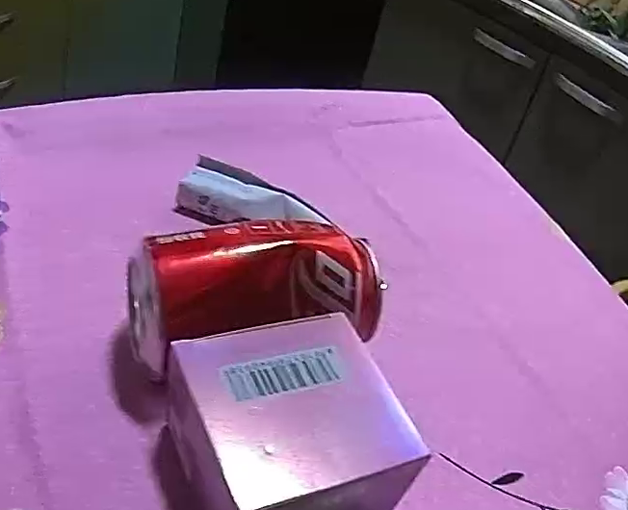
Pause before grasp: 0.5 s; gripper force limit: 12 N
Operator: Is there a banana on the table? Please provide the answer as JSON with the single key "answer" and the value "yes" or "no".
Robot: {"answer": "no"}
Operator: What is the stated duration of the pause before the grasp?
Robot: The stated pause before the grasp is 0.5 s.
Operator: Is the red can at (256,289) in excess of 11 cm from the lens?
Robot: Yes
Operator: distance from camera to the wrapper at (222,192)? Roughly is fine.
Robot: 37 cm
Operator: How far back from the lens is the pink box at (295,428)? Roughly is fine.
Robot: 20 cm
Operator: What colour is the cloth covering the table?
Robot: The cloth covering the table is pink.
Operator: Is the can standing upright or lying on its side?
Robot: The can is lying on its side.
